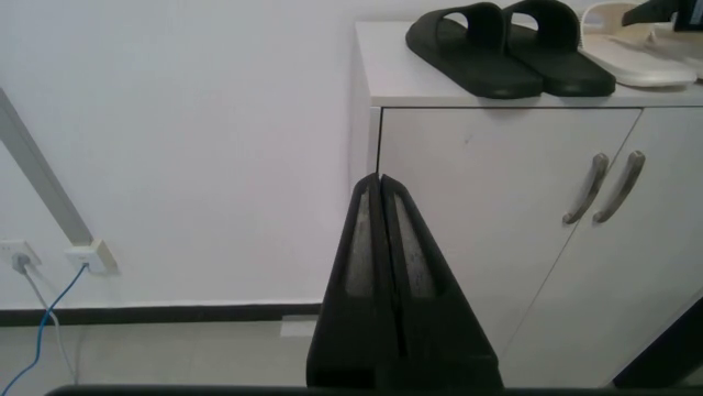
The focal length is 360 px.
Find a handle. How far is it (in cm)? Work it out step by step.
Pixel: (572, 216)
Opposite edges: (570, 224), (606, 155)
Size in the image = sqrt((606 - 570)^2 + (224 - 155)^2) = 78 px
True size ≈ 8.0 cm
Depth = focal length * true size / size in the image = 360 * 8.0 / 78 = 36.9 cm
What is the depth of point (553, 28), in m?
0.35
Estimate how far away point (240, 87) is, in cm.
54.0
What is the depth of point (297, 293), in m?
0.84
